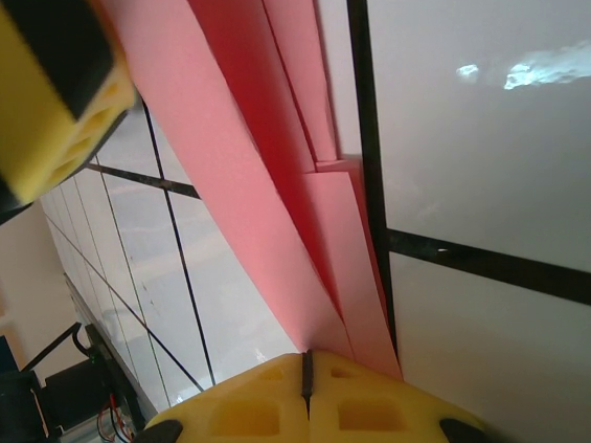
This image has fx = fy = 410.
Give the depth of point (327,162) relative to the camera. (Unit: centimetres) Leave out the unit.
7.0
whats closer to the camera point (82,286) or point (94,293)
point (94,293)
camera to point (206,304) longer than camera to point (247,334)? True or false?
true
